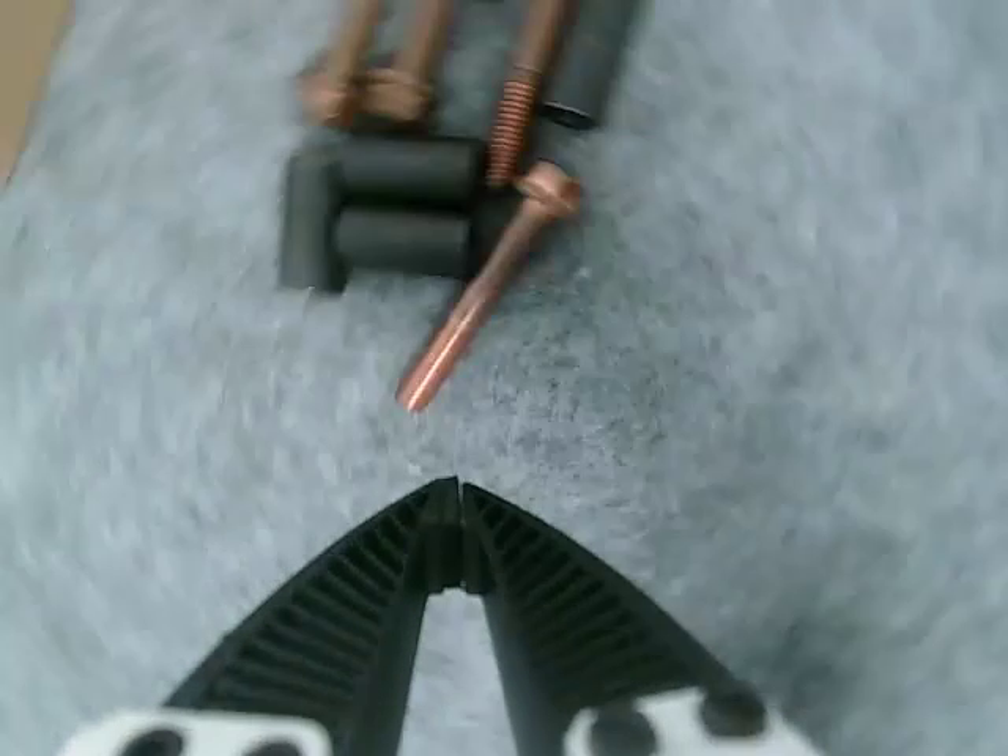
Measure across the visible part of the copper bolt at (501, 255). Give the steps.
Physical size ~ 7.5 cm
Edge pixels: (397, 393), (565, 173)
Apparent size = sqrt((565 - 397)**2 + (393 - 173)**2) = 277 px
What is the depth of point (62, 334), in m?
0.218
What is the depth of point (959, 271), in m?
0.175
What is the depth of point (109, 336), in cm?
21.6
